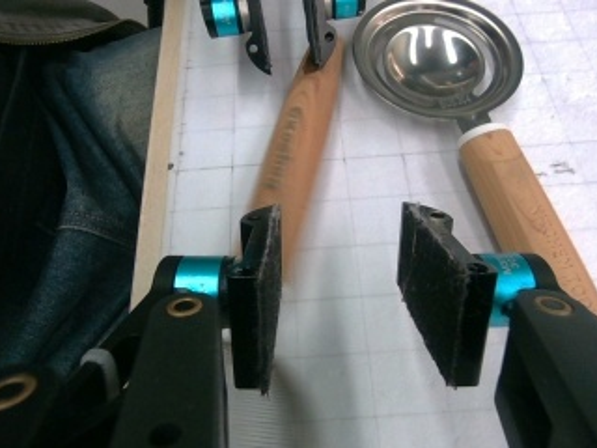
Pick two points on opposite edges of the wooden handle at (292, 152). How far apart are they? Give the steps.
Real size ≈ 2.0 cm
Edge pixels: (268, 146), (319, 160)
Size in the image = sqrt((319 - 268)^2 + (160 - 146)^2) = 53 px
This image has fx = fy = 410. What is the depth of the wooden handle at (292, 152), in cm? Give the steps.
Distance = focal length * real size / size in the image = 410 * 2.0 / 53 = 15.5 cm
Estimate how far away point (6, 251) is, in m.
0.216
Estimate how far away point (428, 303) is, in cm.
8.7
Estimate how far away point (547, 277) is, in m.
0.076
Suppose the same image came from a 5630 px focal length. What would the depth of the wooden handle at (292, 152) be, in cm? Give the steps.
Distance = focal length * real size / size in the image = 5630 * 2.0 / 53 = 212.5 cm
